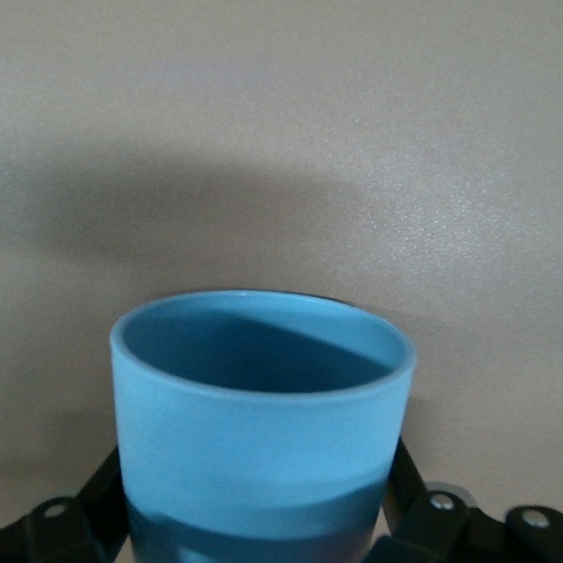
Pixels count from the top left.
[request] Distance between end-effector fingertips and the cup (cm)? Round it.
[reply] 8
